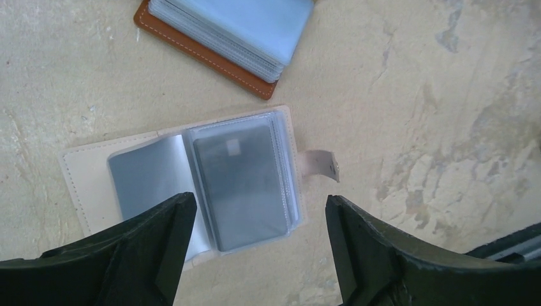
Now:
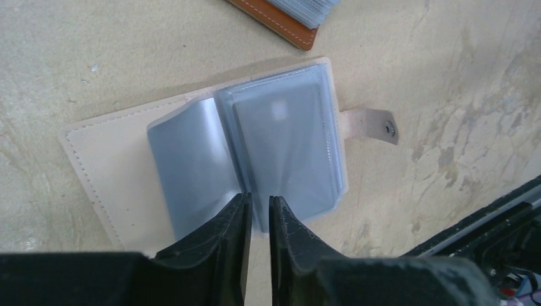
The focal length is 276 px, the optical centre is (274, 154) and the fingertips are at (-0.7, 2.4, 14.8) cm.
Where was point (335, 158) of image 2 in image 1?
[290, 191]
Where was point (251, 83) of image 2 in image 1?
[214, 124]
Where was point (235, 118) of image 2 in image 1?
[195, 151]
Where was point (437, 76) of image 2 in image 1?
[400, 124]
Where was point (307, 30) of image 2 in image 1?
[266, 84]
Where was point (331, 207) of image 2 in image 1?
[283, 235]
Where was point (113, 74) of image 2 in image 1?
[105, 113]
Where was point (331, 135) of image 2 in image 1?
[284, 171]
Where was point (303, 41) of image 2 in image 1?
[262, 92]
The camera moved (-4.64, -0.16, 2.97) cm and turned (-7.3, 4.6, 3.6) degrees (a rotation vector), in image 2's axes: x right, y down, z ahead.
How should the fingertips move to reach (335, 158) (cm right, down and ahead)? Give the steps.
In image 1: (290, 191)
Lens distortion: small
Corrected for the turn = (290, 191) rotated by (7.3, -4.6, -3.6) degrees = (269, 155)
Shift in x = 269 − 335 = -66 px
Pixels from centre = 269 − 274 = -5 px
Depth = (focal length × move right − pixels from centre × move ahead) ÷ shift = (276 × (-4.64) − (-5) × 2.97) ÷ (-66) = (-1280.64 − (-14.85)) ÷ (-66) = -1265.79 ÷ (-66) = 19.2 cm
Right of the camera = (x − centre x) × depth ÷ focal length = (335 − 274) × 19.2 ÷ 276 = 4.2 cm
Down from the camera = (y − centre y) × depth ÷ focal length = (158 − 154) × 19.2 ÷ 276 = 0.3 cm
From the fingertips = (right, down, depth) − fingertips = (4.2, 0.3, 19.2) − (-0.7, 2.4, 14.8) = (4.9, -2.1, 4.4) cm
Would the fingertips close on that exact spot? no
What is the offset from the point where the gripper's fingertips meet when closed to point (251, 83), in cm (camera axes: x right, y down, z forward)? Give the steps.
In image 1: (214, 124)
Lens distortion: small
Corrected for the turn = (214, 124) rotated by (7.3, -4.6, -3.6) degrees = (186, 91)
Shift in x = 186 − 251 = -65 px
Pixels from centre = 186 − 274 = -88 px
Depth = (focal length × move right − pixels from centre × move ahead) ÷ shift = (276 × (-4.64) − (-88) × 2.97) ÷ (-65) = (-1280.64 − (-261.36)) ÷ (-65) = -1019.28 ÷ (-65) = 15.7 cm
Right of the camera = (x − centre x) × depth ÷ focal length = (251 − 274) × 15.7 ÷ 276 = -1.3 cm
Down from the camera = (y − centre y) × depth ÷ focal length = (83 − 154) × 15.7 ÷ 276 = -4.0 cm
From the fingertips = (right, down, depth) − fingertips = (-1.3, -4.0, 15.7) − (-0.7, 2.4, 14.8) = (-0.6, -6.4, 0.9) cm
Would the fingertips close on that exact spot? no
